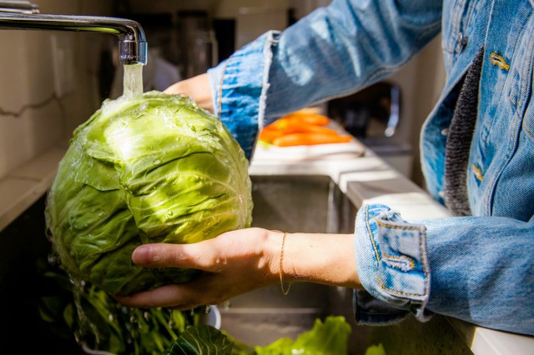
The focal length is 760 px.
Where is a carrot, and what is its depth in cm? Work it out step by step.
Position in the image: (309, 139)
Opposite edges: (273, 141), (350, 138)
Apparent size = sqrt((350 - 273)^2 + (141 - 138)^2) = 77 px
Actual size ≈ 11.9 cm
Distance = focal length * actual size / apparent size = 760 * 11.9 / 77 = 117.5 cm
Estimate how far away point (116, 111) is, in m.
0.676
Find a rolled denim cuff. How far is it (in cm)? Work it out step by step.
Position in the image: (244, 89)
Opposite edges: (246, 156), (258, 37)
Apparent size = sqrt((258 - 246)^2 + (156 - 37)^2) = 120 px
Actual size ≈ 12.6 cm
Distance = focal length * actual size / apparent size = 760 * 12.6 / 120 = 79.8 cm
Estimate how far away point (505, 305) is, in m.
0.584
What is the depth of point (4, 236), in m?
0.768
